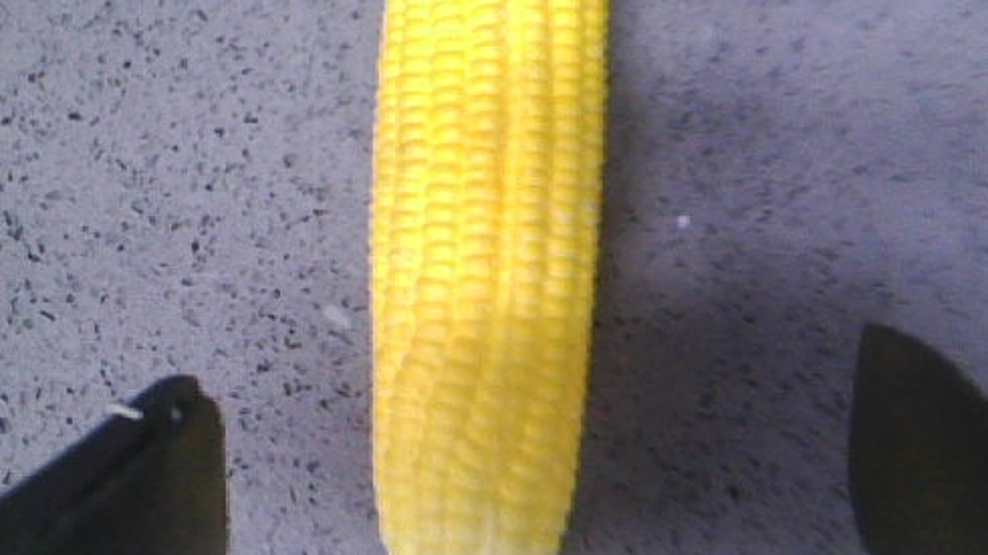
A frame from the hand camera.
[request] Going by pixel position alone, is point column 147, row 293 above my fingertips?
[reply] yes
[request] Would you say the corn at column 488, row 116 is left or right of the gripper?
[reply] left
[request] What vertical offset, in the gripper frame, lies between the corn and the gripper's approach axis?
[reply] up by 1.1 cm
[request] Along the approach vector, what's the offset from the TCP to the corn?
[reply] 9.3 cm
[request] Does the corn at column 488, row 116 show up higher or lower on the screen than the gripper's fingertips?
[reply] higher
